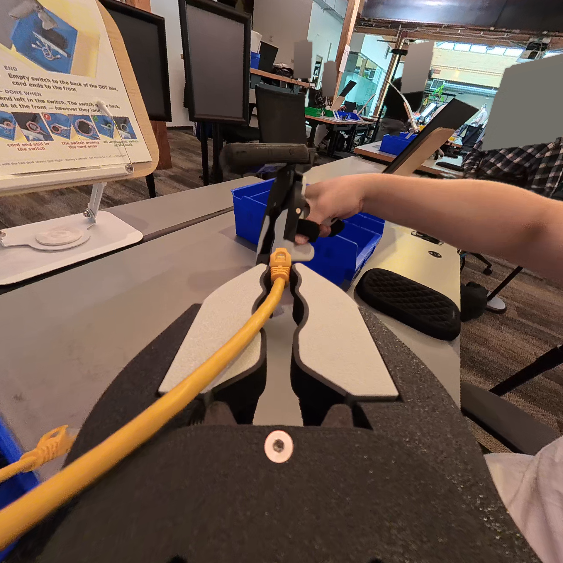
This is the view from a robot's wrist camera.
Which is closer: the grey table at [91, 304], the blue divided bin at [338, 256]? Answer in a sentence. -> Comparing the grey table at [91, 304] with the blue divided bin at [338, 256], the nearer to the camera is the grey table.
